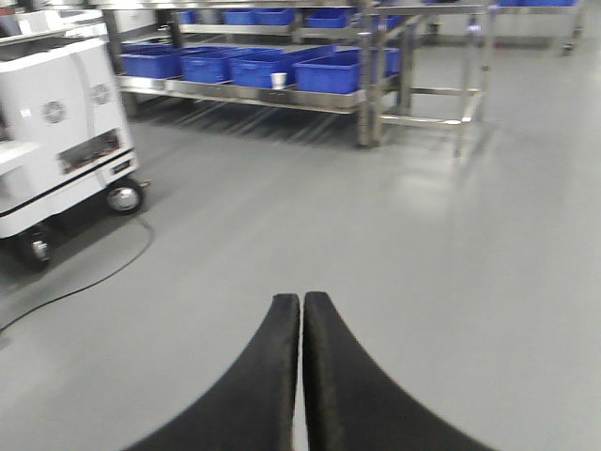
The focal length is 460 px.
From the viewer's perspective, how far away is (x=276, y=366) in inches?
3.21

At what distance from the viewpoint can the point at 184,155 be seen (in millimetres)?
2910

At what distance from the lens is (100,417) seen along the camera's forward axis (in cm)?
131.5

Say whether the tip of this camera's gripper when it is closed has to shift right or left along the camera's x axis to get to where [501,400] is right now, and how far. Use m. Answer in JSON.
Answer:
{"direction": "right", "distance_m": 0.541}

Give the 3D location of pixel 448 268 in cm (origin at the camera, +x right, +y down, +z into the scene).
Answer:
(55.6, 21.4, 175.8)

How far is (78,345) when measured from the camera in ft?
5.13

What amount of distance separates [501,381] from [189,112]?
303.0 cm

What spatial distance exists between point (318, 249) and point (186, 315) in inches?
23.48

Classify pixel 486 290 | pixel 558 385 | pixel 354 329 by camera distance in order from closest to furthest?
pixel 558 385 → pixel 354 329 → pixel 486 290

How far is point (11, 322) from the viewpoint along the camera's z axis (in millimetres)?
1683

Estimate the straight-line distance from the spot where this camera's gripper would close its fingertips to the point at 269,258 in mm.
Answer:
1797

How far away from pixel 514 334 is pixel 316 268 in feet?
2.37

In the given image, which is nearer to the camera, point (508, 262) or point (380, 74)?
point (508, 262)

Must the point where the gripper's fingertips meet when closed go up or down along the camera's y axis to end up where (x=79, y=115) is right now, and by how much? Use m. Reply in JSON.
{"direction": "up", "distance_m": 0.435}

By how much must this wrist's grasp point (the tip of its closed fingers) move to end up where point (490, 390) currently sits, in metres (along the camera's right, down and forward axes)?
(0.523, 0.464, 1.174)

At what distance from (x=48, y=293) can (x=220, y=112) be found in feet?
6.94

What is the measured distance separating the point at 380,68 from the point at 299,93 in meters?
0.48

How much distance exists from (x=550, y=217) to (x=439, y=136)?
998 millimetres

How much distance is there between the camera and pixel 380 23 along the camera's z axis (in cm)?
245.1

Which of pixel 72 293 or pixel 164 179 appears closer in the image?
pixel 72 293

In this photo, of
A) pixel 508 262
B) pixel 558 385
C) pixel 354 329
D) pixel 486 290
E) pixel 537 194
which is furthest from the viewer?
pixel 537 194

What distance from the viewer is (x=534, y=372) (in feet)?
4.37

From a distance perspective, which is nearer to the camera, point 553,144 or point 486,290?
point 486,290

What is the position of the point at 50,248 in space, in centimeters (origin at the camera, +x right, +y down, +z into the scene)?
(-111.9, 16.5, 208.8)

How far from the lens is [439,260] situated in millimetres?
1801

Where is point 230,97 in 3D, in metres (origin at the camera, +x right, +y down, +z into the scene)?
(-0.457, -0.742, 3.017)

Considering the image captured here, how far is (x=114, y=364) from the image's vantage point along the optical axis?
1.48m
